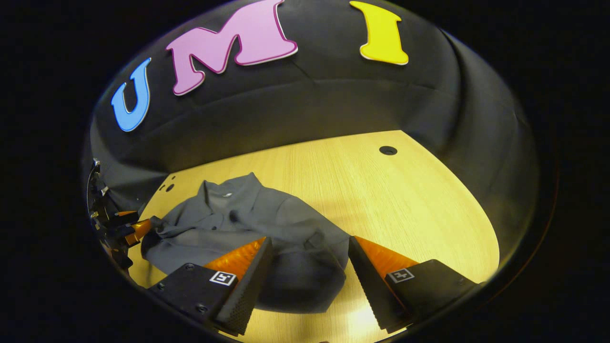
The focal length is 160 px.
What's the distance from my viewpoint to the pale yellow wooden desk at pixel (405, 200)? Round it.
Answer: About 10 inches
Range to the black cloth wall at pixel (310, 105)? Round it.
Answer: About 15 inches
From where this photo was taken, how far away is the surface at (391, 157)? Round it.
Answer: About 14 inches
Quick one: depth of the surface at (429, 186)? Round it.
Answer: About 10 inches
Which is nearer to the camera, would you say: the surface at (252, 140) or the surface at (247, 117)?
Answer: The surface at (247, 117)
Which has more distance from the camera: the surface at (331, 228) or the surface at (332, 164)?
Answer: The surface at (332, 164)
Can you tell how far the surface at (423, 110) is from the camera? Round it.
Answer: About 15 inches
